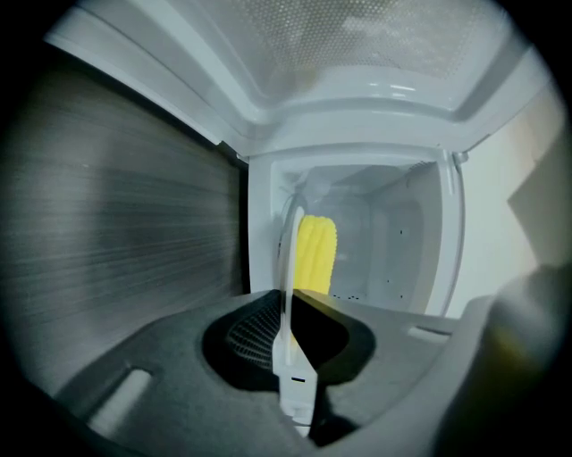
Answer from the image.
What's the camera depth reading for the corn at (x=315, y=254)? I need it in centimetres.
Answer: Approximately 13 cm
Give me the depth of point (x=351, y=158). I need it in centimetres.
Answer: Approximately 12 cm
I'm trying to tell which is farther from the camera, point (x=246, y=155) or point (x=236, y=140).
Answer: Point (x=246, y=155)
